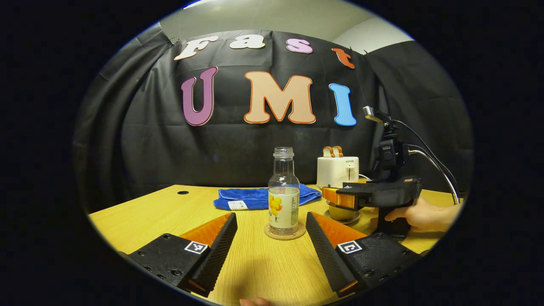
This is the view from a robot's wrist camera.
Question: distance from camera to the spot at pixel (260, 57)?
[a] 570 mm [b] 1133 mm [c] 287 mm
Answer: [a] 570 mm

Question: which is deeper the spot at pixel (371, 175) or the spot at pixel (237, 62)
[a] the spot at pixel (371, 175) [b] the spot at pixel (237, 62)
Answer: [a] the spot at pixel (371, 175)

Question: depth of the spot at pixel (342, 114)
[a] 347 mm [b] 635 mm [c] 103 mm [d] 189 mm
Answer: [b] 635 mm

